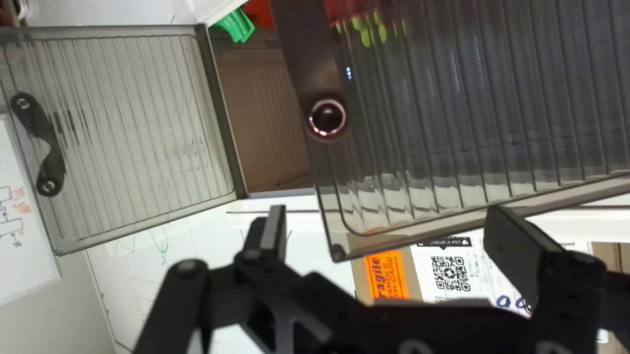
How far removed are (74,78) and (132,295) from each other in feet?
5.457

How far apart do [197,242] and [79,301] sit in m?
1.117

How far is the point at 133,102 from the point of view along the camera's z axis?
373 mm

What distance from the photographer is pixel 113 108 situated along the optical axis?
0.363 m

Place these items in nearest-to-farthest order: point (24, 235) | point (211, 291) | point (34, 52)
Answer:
1. point (211, 291)
2. point (34, 52)
3. point (24, 235)

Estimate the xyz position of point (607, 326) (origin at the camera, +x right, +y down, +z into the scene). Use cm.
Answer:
(9.4, 4.8, 11.7)

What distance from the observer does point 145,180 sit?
0.377 metres

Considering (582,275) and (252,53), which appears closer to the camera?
(582,275)

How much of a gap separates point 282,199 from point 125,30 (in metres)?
0.235

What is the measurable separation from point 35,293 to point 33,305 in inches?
2.25

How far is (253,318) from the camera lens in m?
0.116

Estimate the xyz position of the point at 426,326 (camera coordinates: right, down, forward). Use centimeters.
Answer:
(2.4, 3.2, 7.7)

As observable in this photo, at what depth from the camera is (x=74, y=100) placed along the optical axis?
343 mm

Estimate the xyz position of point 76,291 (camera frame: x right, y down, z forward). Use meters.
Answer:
(-1.248, 0.600, 1.890)

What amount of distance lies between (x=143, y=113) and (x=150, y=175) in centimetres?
6.5

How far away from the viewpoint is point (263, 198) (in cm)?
40.4

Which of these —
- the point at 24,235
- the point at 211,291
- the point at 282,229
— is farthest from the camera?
the point at 24,235

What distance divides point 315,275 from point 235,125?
0.406 m

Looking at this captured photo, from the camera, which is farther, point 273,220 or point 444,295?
point 444,295

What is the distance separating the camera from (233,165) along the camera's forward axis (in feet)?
1.404

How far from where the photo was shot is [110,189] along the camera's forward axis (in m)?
0.358

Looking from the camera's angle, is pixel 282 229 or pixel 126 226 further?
pixel 126 226

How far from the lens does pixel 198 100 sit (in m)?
0.410
